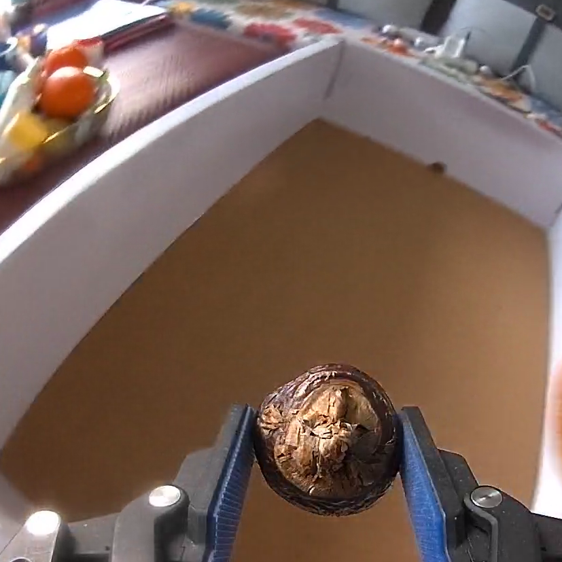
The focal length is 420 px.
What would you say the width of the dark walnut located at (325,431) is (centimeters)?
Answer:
3.6
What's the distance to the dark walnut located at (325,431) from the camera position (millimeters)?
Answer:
96
